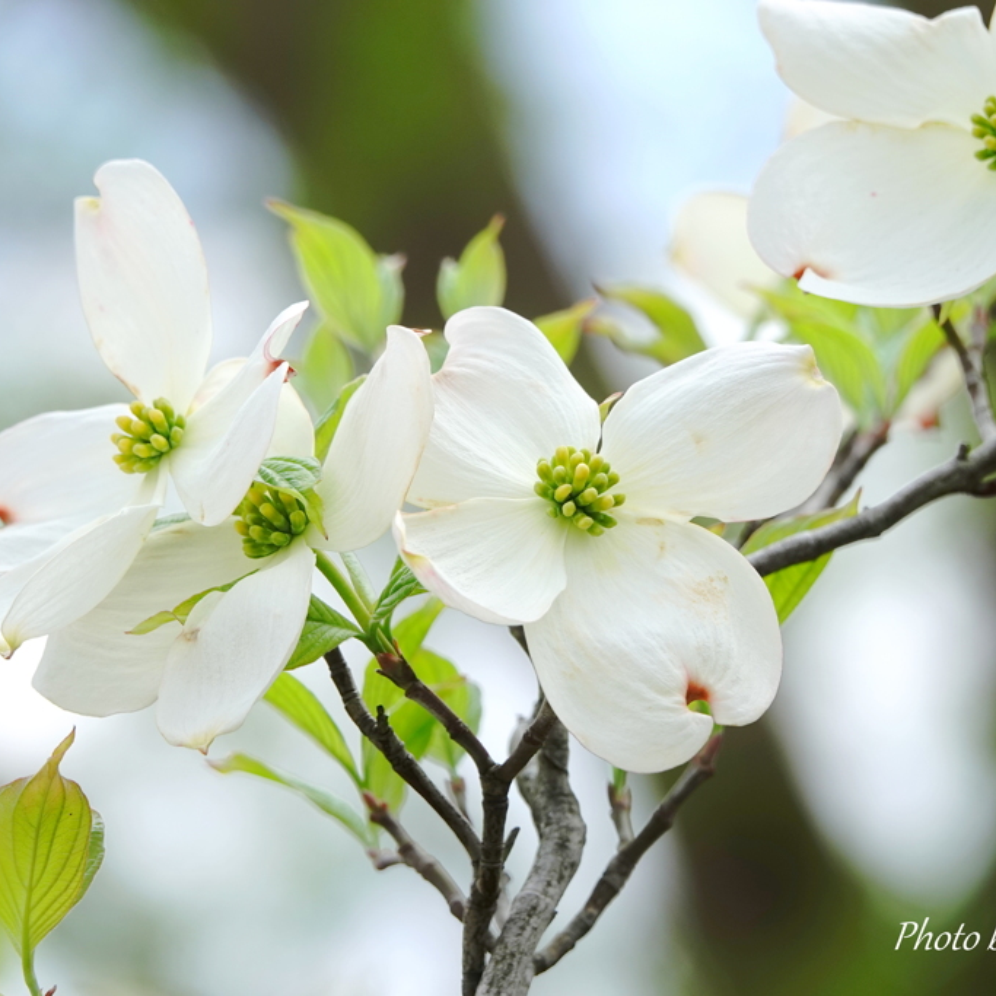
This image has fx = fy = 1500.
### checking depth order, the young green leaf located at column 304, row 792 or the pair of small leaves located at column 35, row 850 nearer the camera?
pair of small leaves

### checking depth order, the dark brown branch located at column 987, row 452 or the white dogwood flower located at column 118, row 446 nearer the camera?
white dogwood flower

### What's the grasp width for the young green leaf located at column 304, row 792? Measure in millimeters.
17

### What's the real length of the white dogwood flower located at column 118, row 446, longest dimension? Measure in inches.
3.0

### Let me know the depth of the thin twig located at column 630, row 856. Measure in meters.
0.265

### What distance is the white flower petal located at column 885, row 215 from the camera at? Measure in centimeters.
25.5

